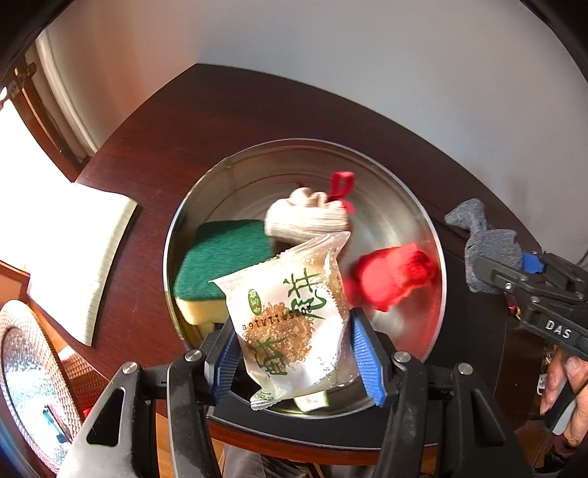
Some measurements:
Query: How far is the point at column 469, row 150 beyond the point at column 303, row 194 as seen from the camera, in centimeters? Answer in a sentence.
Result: Relative to the camera, the point at column 469, row 150 is deeper than the point at column 303, row 194 by 15.7 cm.
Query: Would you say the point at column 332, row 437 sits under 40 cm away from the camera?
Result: yes
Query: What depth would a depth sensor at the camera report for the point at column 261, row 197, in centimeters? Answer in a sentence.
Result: Looking through the camera, the point at column 261, row 197 is about 27.4 cm away.
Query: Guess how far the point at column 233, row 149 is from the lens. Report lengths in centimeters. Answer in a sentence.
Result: The camera depth at the point at column 233, row 149 is 31.1 cm.
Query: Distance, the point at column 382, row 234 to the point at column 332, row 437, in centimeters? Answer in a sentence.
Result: The actual distance between the point at column 382, row 234 and the point at column 332, row 437 is close to 26.7 cm.
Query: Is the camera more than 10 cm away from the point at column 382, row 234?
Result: yes
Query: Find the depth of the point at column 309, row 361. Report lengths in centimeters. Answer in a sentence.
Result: In camera coordinates, the point at column 309, row 361 has a depth of 10.0 cm.
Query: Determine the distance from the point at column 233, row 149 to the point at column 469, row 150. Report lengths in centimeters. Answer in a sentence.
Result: The direct distance between the point at column 233, row 149 and the point at column 469, row 150 works out to 49.9 cm.
